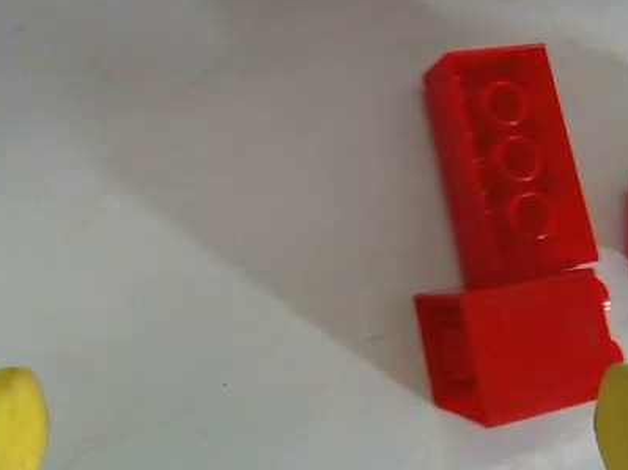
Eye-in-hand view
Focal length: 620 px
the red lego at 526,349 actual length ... 2 inches
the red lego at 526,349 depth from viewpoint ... 6 inches
